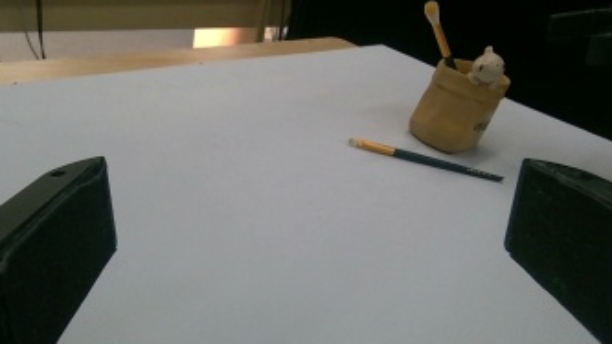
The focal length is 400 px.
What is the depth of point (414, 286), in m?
0.243
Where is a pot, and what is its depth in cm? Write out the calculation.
Position in the image: (456, 109)
Edge pixels: (435, 148), (470, 80)
Size in the image = sqrt((470 - 435)**2 + (148 - 80)**2) = 76 px
Real size ~ 7.3 cm
Depth = focal length * real size / size in the image = 400 * 7.3 / 76 = 38.4 cm
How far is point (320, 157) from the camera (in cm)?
35.0
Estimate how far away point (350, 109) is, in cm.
45.1
